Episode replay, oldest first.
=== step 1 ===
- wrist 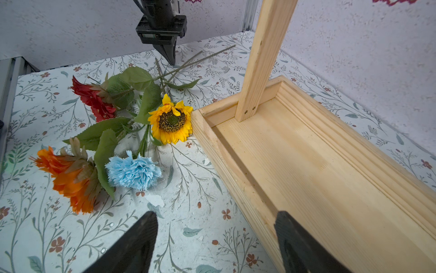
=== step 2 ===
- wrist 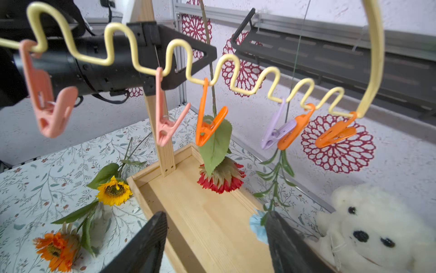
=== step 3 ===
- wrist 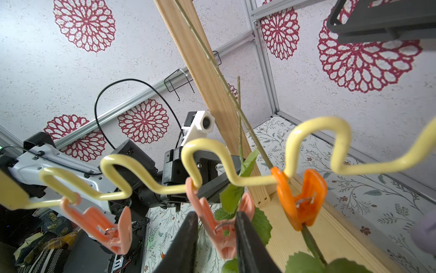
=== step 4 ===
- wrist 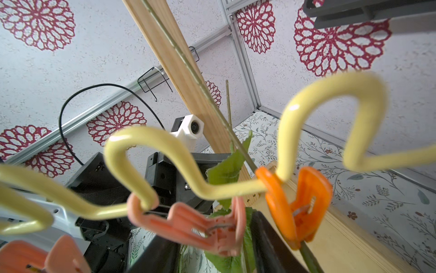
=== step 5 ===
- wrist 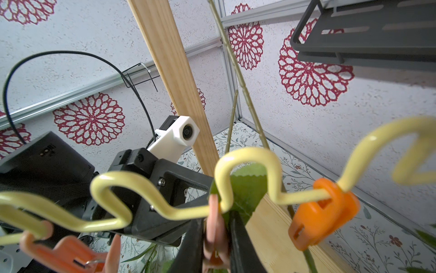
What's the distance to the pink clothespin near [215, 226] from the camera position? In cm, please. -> 8.1 cm.
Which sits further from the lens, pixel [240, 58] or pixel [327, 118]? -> Pixel [240, 58].
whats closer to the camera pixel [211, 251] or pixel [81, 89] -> Pixel [211, 251].
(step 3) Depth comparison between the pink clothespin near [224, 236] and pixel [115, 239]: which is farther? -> Pixel [115, 239].
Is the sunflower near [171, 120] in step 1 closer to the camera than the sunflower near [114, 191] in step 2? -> Yes.
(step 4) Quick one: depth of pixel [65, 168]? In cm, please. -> 60.5 cm.
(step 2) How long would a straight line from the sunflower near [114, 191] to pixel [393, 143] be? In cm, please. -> 71.5 cm.
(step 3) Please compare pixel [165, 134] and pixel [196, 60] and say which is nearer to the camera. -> Pixel [196, 60].
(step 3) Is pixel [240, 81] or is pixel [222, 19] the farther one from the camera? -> Pixel [240, 81].
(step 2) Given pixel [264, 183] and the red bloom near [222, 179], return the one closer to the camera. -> The red bloom near [222, 179].
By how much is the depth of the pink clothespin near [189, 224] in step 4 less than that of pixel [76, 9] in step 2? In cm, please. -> 6.1 cm.
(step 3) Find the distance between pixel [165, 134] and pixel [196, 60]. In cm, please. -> 54.8 cm.
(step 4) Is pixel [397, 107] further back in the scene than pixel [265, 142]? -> No.
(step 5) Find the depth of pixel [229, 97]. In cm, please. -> 81.0 cm.
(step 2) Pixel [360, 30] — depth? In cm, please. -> 29.5 cm.
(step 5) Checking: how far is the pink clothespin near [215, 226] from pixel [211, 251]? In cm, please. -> 1.2 cm.
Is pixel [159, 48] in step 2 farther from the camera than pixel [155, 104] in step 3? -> No.
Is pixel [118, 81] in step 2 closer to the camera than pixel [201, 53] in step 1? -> Yes.
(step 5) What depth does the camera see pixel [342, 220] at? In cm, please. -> 8.3 cm.
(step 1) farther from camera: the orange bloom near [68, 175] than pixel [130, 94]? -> No.
